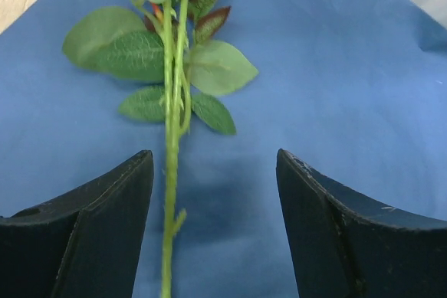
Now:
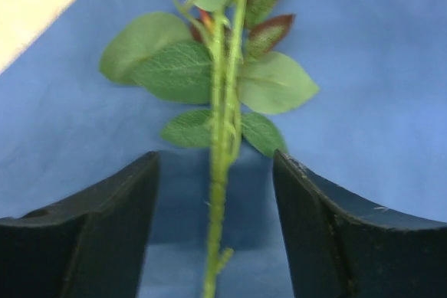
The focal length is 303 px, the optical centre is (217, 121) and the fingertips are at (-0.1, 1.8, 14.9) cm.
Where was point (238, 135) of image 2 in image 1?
[187, 109]
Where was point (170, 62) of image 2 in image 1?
[126, 47]
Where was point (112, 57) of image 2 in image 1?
[75, 41]
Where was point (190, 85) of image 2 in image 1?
[144, 67]
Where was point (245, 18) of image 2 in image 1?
[191, 10]
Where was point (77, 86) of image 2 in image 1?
[42, 71]
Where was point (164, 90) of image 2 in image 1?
[121, 71]
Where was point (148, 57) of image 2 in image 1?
[106, 44]
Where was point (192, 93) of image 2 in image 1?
[146, 73]
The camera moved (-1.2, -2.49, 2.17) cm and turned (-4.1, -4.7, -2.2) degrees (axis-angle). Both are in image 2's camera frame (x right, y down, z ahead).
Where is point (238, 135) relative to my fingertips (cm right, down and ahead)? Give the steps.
Same point in image 1: (187, 109)
Lens distortion: small
Corrected for the turn = (187, 109) rotated by (4.1, 4.7, 2.2) degrees = (213, 87)
Parallax in y = 87 - 135 = -48 px
Pixels from centre = 87 - 121 = -34 px
Depth = (focal length × move down - pixels from centre × move ahead) / parallax = (303 × (-2.49) - (-34) × 2.17) / (-48) = (-754.47 - (-73.78)) / (-48) = -680.69 / (-48) = 14.2 cm
Right of the camera = (x - centre x) × depth / focal length = (238 - 217) × 14.2 / 303 = 1.0 cm
Down from the camera = (y - centre y) × depth / focal length = (135 - 121) × 14.2 / 303 = 0.7 cm
Offset = (right, down, depth) - fingertips = (1.0, 0.7, 14.2) - (-0.1, 1.8, 14.9) = (1.1, -1.1, -0.7) cm
If I closed now, would that point be between the fingertips? maybe
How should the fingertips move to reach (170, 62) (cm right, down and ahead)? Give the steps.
Same point in image 1: (126, 47)
Lens distortion: small
Corrected for the turn = (126, 47) rotated by (4.1, 4.7, 2.2) degrees = (154, 22)
Parallax in y = 22 - 62 = -40 px
Pixels from centre = 22 - 121 = -99 px
Depth = (focal length × move down - pixels from centre × move ahead) / parallax = (303 × (-2.49) - (-99) × 2.17) / (-40) = (-754.47 - (-214.83)) / (-40) = -539.64 / (-40) = 13.5 cm
Right of the camera = (x - centre x) × depth / focal length = (170 - 217) × 13.5 / 303 = -2.1 cm
Down from the camera = (y - centre y) × depth / focal length = (62 - 121) × 13.5 / 303 = -2.6 cm
Offset = (right, down, depth) - fingertips = (-2.1, -2.6, 13.5) - (-0.1, 1.8, 14.9) = (-2.0, -4.4, -1.4) cm
If I closed now, would that point be between the fingertips? no
